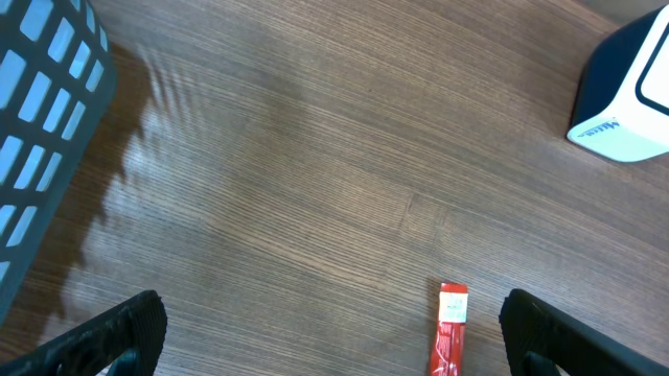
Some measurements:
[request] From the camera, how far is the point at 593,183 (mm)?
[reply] 357 millimetres
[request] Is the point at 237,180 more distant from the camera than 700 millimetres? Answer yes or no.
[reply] No
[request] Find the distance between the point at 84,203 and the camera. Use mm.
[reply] 267 millimetres
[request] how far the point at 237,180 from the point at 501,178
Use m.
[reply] 0.25 metres
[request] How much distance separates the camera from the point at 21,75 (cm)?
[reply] 17 centimetres
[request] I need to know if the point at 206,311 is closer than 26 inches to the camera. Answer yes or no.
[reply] Yes
